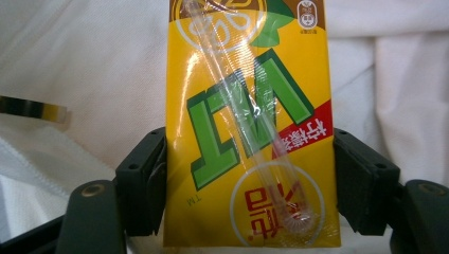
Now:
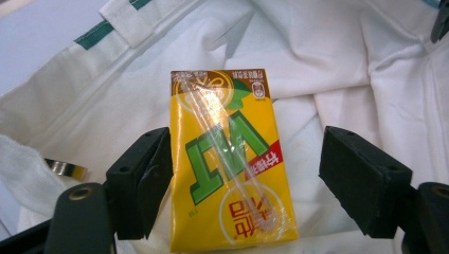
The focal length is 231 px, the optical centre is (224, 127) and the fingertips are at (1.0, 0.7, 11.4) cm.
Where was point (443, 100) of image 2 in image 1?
out of view
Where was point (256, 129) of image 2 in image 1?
[297, 81]
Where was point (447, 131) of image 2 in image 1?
out of view
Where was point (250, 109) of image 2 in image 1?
[290, 47]
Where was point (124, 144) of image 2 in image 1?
[116, 81]
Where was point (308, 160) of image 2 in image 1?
[348, 126]
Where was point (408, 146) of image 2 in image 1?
out of view
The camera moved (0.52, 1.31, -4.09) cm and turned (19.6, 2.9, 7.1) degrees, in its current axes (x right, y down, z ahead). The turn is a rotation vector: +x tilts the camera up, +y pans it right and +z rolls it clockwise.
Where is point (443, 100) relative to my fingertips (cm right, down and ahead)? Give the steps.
Match in image 1: out of view, so can't triangulate
Estimated depth ≈ 14.2 cm
Right of the camera = (x - centre x) · depth / focal length = (443 - 224) · 14.2 / 231 = 13.5 cm
Down from the camera = (y - centre y) · depth / focal length = (100 - 127) · 14.2 / 231 = -1.7 cm
From the fingertips = (right, down, depth) - fingertips = (13.5, -1.7, 14.2) - (1.0, 0.7, 11.4) = (12.5, -2.4, 2.8) cm
Between the fingers? no
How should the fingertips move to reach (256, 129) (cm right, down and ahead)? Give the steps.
Match in image 1: (297, 81)
Lens distortion: small
With the camera's turn undone = (297, 81) rotated by (-19.6, -2.9, -7.1) degrees = (282, 153)
Shift in x = 282 - 256 = 26 px
Pixels from centre = 282 - 224 = 58 px
Depth = (focal length · move right - pixels from centre · move ahead) / shift = (231 · 0.52 - 58 · (-4.09)) / 26 = (120.12 - (-237.22)) / 26 = 357.34 / 26 = 13.7 cm
Right of the camera = (x - centre x) · depth / focal length = (256 - 224) · 13.7 / 231 = 1.9 cm
Down from the camera = (y - centre y) · depth / focal length = (129 - 127) · 13.7 / 231 = 0.1 cm
From the fingertips = (right, down, depth) - fingertips = (1.9, 0.1, 13.7) - (1.0, 0.7, 11.4) = (0.9, -0.6, 2.3) cm
Between the fingers? no
